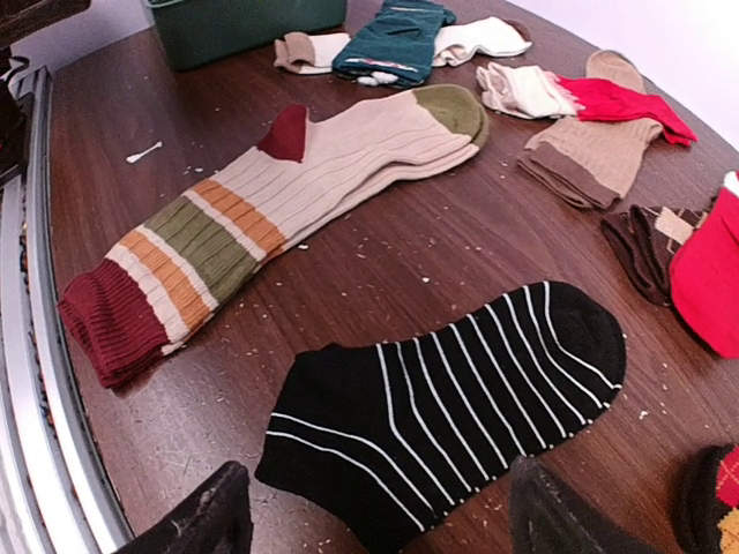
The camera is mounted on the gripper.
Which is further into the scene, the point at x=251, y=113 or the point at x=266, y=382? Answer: The point at x=251, y=113 is farther.
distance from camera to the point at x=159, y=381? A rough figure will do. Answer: Somewhere near 17 cm.
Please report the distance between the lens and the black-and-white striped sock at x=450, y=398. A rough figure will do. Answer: The depth is 17 cm.
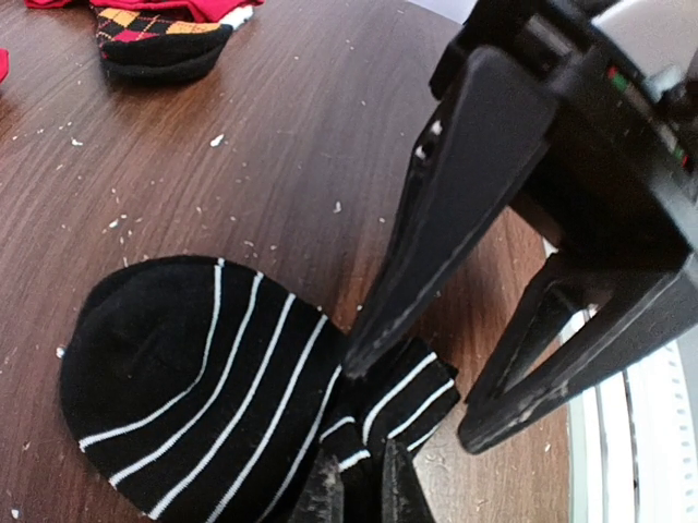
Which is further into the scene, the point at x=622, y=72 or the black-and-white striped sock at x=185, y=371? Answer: The black-and-white striped sock at x=185, y=371 is farther.
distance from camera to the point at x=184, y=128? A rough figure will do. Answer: Somewhere near 15 cm.
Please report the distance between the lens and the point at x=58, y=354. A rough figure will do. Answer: The depth is 9 cm.
